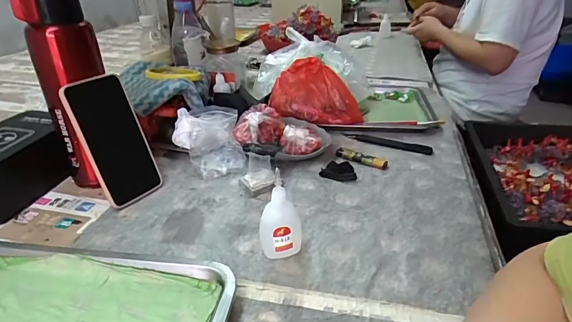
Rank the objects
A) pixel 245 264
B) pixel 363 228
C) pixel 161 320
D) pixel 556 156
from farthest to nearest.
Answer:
pixel 556 156, pixel 363 228, pixel 245 264, pixel 161 320

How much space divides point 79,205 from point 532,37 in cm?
112.1

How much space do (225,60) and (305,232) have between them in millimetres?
414

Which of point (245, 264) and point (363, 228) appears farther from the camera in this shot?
point (363, 228)

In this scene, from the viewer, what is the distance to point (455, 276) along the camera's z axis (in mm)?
383

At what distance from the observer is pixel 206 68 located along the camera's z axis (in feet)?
2.435

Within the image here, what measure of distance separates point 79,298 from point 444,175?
18.77 inches

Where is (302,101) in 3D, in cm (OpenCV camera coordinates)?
(2.9, -10.1, 64.6)

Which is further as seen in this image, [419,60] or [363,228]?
[419,60]

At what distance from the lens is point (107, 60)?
106.2cm

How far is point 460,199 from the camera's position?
49.5 cm

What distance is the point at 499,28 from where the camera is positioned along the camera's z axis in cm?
97.6

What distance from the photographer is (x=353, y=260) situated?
407 millimetres

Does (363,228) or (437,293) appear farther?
(363,228)

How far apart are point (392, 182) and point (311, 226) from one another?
150 millimetres

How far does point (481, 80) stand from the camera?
1086 millimetres

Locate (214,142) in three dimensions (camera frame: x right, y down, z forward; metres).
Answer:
(-0.110, -0.028, 0.579)

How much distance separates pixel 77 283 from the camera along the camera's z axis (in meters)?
0.378

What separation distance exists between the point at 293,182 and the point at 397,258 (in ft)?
0.609

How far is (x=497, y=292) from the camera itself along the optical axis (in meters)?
0.305

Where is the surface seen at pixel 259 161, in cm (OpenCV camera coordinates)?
(-3.9, 0.1, 54.9)

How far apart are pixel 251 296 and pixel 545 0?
105.6 centimetres

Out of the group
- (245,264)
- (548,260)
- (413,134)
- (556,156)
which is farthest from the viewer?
(556,156)
